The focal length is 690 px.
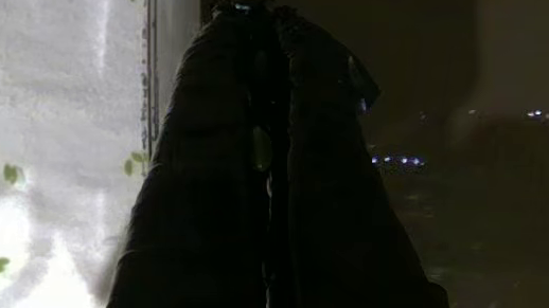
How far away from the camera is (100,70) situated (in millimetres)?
338

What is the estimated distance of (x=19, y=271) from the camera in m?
0.335

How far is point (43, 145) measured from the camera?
334 millimetres

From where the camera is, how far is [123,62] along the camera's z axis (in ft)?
1.110

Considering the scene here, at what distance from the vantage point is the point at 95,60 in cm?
33.9

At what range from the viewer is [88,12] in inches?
13.53

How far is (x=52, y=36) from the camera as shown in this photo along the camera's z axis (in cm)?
34.1
